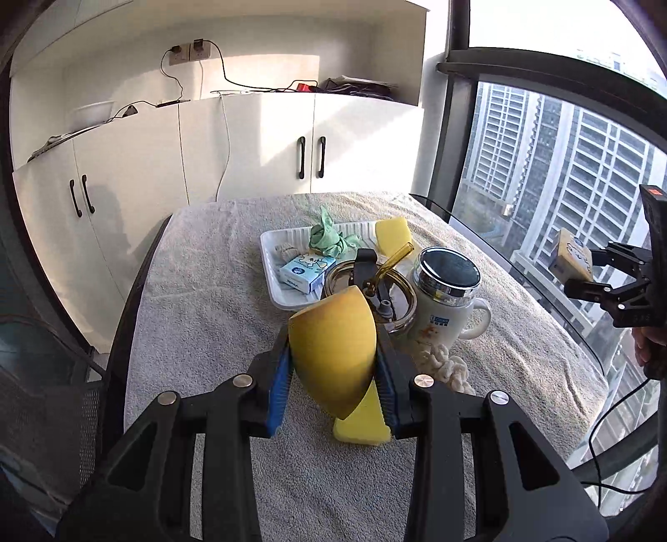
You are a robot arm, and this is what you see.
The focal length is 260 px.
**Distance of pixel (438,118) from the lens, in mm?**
It's roughly 743 millimetres from the lens.

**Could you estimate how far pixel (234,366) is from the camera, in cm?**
Approximately 26.4 centimetres.

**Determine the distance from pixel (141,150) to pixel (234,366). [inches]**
I'd say 25.9 inches.

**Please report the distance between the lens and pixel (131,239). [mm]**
That's 650 millimetres.

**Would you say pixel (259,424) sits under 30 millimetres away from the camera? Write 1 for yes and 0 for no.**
0

